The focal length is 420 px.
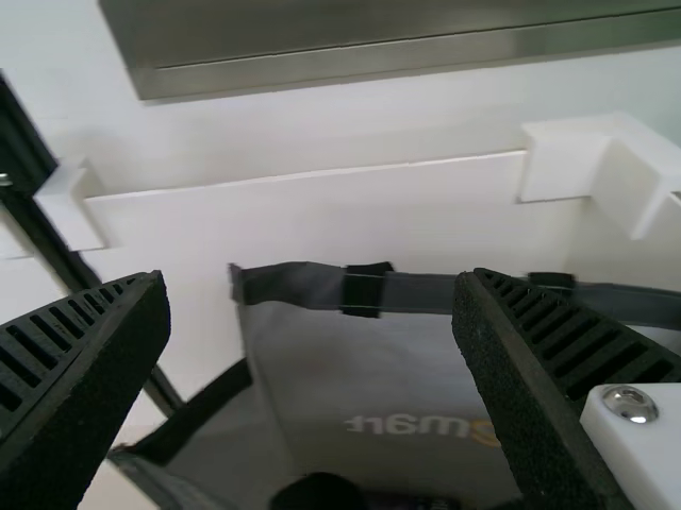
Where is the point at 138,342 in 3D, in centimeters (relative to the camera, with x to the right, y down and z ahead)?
(-4.6, 2.0, 9.5)

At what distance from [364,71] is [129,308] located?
42.9 cm

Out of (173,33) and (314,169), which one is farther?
(314,169)

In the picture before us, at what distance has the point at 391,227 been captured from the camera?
1.310 ft

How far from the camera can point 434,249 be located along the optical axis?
42.2 cm

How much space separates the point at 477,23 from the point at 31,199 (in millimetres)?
453

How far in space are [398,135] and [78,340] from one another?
0.484 meters

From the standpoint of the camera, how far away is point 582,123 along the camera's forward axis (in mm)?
355

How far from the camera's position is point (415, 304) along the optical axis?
259 mm

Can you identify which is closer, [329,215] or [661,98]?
[329,215]

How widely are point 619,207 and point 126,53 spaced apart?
0.486 meters

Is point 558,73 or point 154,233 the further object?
point 558,73

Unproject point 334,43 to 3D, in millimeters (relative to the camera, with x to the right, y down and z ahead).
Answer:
(-7, -220, 432)

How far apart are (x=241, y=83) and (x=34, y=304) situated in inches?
12.65

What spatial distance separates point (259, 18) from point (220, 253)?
0.234m

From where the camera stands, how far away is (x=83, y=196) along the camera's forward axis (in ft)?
1.159

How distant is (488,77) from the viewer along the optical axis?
1.571 ft

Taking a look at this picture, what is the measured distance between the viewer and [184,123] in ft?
1.587

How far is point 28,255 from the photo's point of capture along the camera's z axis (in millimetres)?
385

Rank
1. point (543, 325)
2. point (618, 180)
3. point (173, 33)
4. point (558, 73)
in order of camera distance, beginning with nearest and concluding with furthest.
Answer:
point (543, 325)
point (618, 180)
point (173, 33)
point (558, 73)

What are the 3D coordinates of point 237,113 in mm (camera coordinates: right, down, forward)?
(-119, -163, 482)

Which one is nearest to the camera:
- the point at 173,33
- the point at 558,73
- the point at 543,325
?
the point at 543,325

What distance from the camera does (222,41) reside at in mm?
421
